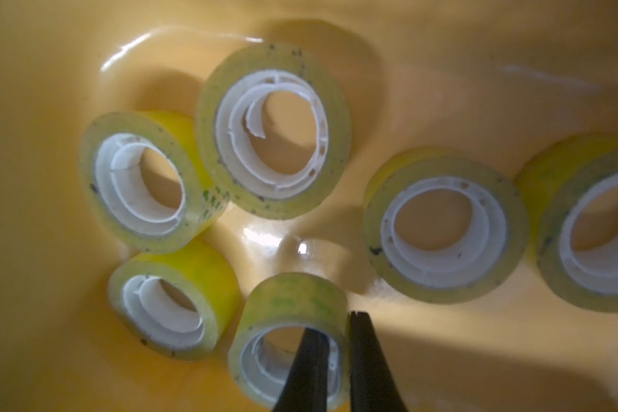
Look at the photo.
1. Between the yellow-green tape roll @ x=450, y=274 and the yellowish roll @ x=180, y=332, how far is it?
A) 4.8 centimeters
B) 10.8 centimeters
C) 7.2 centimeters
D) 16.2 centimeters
B)
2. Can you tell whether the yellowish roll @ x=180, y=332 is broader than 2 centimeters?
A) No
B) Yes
B)
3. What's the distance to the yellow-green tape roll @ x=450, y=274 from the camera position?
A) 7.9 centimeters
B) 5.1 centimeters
A)
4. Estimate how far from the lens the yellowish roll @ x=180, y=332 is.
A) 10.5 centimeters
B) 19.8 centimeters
A)
